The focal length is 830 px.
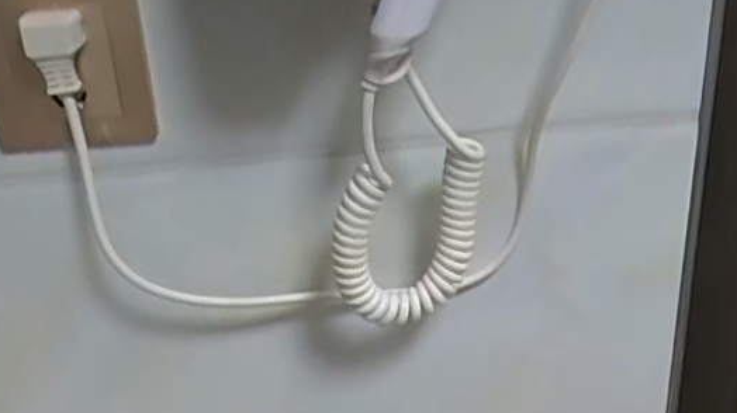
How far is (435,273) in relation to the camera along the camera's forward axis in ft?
1.55

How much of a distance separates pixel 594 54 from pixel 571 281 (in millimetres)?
180

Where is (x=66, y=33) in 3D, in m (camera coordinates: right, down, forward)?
(-0.150, -0.086, 0.411)

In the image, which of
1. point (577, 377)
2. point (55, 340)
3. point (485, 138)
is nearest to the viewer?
point (485, 138)

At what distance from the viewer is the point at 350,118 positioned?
45.3 cm

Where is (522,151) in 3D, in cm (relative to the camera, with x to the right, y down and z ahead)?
(8.9, -3.2, 47.7)

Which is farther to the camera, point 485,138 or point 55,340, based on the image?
point 55,340

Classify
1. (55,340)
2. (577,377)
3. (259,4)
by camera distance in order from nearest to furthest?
(259,4)
(55,340)
(577,377)

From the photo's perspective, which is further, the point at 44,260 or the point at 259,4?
the point at 44,260

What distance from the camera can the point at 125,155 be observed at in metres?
0.46

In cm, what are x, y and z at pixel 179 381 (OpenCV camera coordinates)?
(-12.4, 11.5, 54.3)

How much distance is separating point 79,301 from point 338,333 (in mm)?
160

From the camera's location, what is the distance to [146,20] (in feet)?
1.41

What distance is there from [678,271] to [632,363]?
0.07 m

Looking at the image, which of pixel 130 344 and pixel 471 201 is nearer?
pixel 471 201

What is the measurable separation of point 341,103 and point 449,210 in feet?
0.27

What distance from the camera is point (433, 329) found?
527mm

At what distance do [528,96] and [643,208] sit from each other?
108 mm

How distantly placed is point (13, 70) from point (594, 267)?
0.37m

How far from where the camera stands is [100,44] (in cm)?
43.1

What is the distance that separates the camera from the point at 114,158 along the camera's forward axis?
45.5 centimetres

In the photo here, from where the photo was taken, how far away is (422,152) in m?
0.47

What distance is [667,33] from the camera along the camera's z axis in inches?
25.43
